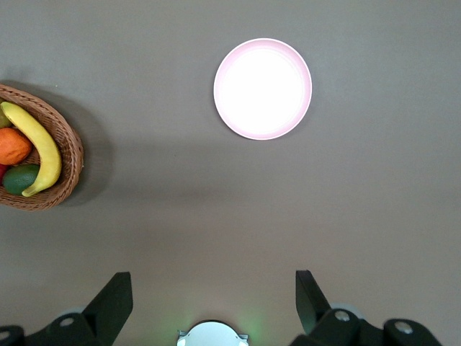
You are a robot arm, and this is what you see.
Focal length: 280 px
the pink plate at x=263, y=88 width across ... 0.20 meters
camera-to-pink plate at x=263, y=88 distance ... 0.57 meters
